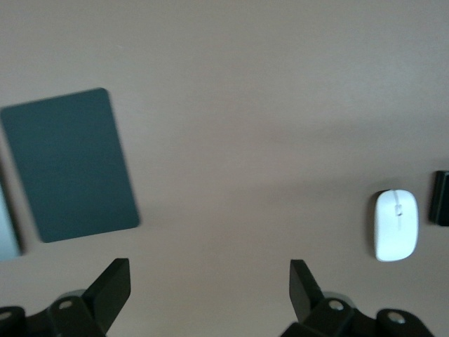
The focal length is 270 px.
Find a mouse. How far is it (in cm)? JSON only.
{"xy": [396, 220], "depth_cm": 39.1}
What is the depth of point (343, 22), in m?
0.365
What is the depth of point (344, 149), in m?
0.396
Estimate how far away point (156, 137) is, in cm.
38.9
